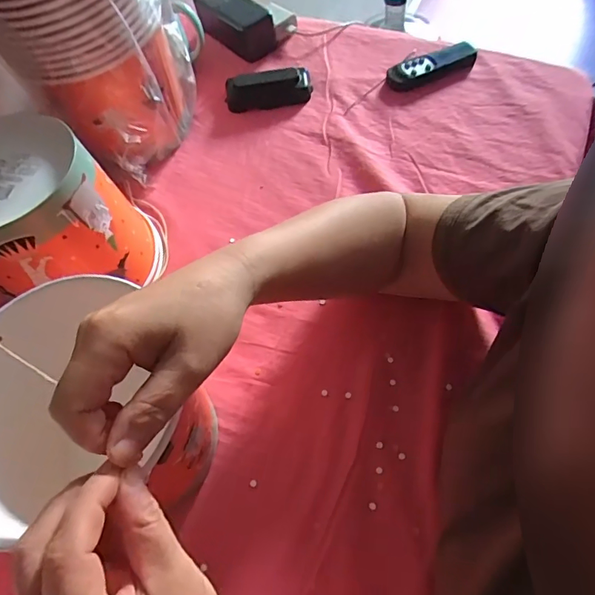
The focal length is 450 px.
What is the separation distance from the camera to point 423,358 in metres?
0.402

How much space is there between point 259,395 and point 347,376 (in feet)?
0.262

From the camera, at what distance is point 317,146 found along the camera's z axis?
1.763 ft

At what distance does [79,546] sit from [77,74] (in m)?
0.406

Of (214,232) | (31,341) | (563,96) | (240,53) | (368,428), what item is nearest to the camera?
(31,341)

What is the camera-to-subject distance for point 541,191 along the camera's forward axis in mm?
306

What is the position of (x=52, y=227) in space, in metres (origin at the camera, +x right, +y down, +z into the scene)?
(-0.191, -0.054, 0.352)

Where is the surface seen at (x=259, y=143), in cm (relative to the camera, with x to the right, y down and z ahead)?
(-4.6, -18.7, 54.9)

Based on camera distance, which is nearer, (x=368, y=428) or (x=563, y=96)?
(x=368, y=428)

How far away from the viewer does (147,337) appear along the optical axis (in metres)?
0.208

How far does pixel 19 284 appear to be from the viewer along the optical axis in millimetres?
374

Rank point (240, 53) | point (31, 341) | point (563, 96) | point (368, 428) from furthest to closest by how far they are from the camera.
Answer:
point (240, 53), point (563, 96), point (368, 428), point (31, 341)

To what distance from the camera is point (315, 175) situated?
0.513m

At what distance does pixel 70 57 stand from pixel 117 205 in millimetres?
136

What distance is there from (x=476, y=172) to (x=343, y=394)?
11.42 inches

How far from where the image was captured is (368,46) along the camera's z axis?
2.076 feet

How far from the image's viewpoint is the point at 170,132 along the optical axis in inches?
20.40

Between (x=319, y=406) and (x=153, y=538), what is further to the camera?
(x=319, y=406)

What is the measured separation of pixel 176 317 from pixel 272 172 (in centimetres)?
34.5

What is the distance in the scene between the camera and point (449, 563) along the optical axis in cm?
27.8

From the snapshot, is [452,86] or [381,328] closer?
[381,328]

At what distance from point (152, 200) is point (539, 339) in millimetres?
420

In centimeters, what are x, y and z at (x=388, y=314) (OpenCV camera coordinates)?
(8.4, 1.5, 42.1)
